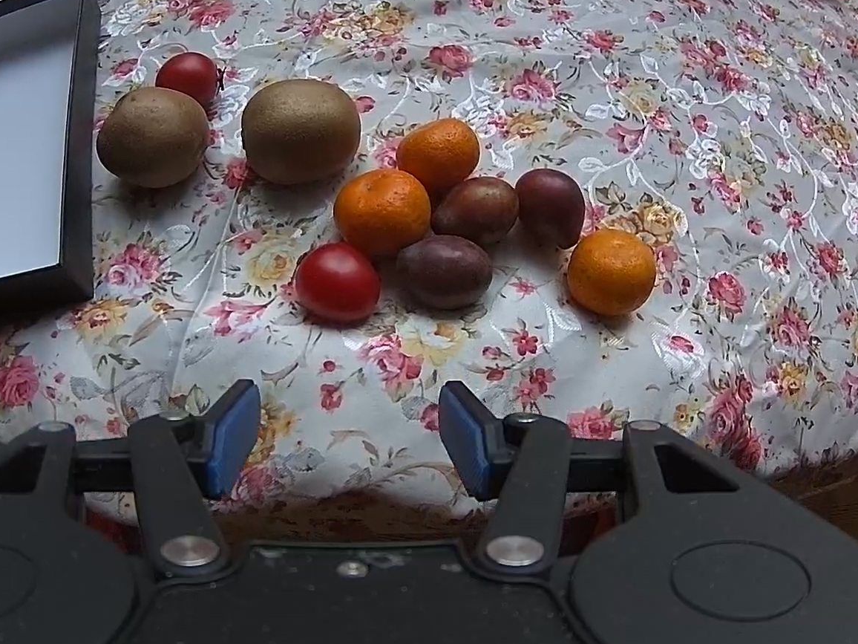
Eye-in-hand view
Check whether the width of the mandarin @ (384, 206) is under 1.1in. no
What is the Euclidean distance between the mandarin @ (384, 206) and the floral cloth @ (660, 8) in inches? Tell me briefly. approx 11.7in
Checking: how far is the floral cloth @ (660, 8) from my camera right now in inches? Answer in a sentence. It's 13.6in away.
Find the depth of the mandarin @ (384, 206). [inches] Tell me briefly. Roughly 9.3in.
